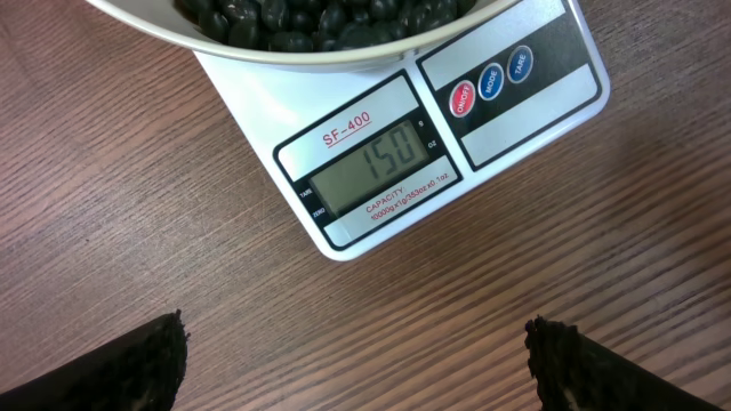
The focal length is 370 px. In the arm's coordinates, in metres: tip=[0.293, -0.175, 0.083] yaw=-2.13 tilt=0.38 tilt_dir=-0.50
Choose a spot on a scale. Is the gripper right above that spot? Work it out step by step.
Scale: at (379, 140)
Where the gripper would land: (368, 258)
Error right in the picture ~ 0.004 m
Error up in the picture ~ 0.057 m
Picture right, in the arm's axes = (cos(yaw), sin(yaw)) = (cos(-2.13), sin(-2.13)) = (-0.531, -0.848)
Picture up, in the arm's axes = (-sin(yaw), cos(yaw)) = (0.848, -0.531)
Move = error right * picture right + error up * picture up = 0.004 * (-0.531, -0.848) + 0.057 * (0.848, -0.531) = (0.046, -0.034) m
New position = tip + move = (0.293, -0.175) + (0.046, -0.034) = (0.339, -0.209) m
Length of the move = sqrt(0.046**2 + (-0.034)**2) = 0.057 m
Lined up (within 0.02 m)? 0.057 >= 0.02, so no
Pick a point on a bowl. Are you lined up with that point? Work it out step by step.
Bowl: at (161, 27)
Where the gripper would land: (368, 258)
Error right in the picture ~ -0.042 m
Error up in the picture ~ 0.071 m
Picture right, in the arm's axes = (cos(yaw), sin(yaw)) = (cos(-2.13), sin(-2.13)) = (-0.531, -0.848)
Picture up, in the arm's axes = (-sin(yaw), cos(yaw)) = (0.848, -0.531)
Move = error right * picture right + error up * picture up = -0.042 * (-0.531, -0.848) + 0.071 * (0.848, -0.531) = (0.083, -0.002) m
New position = tip + move = (0.293, -0.175) + (0.083, -0.002) = (0.376, -0.177) m
Length of the move = sqrt(0.083**2 + (-0.002)**2) = 0.083 m
Lined up (within 0.02 m)? 0.083 >= 0.02, so no
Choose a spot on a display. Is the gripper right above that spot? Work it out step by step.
Display: at (371, 167)
Where the gripper would land: (368, 258)
Error right in the picture ~ 0.001 m
Error up in the picture ~ 0.045 m
Picture right, in the arm's axes = (cos(yaw), sin(yaw)) = (cos(-2.13), sin(-2.13)) = (-0.531, -0.848)
Picture up, in the arm's axes = (-sin(yaw), cos(yaw)) = (0.848, -0.531)
Move = error right * picture right + error up * picture up = 0.001 * (-0.531, -0.848) + 0.045 * (0.848, -0.531) = (0.038, -0.025) m
New position = tip + move = (0.293, -0.175) + (0.038, -0.025) = (0.331, -0.200) m
Length of the move = sqrt(0.038**2 + (-0.025)**2) = 0.045 m
Lined up (within 0.02 m)? 0.045 >= 0.02, so no
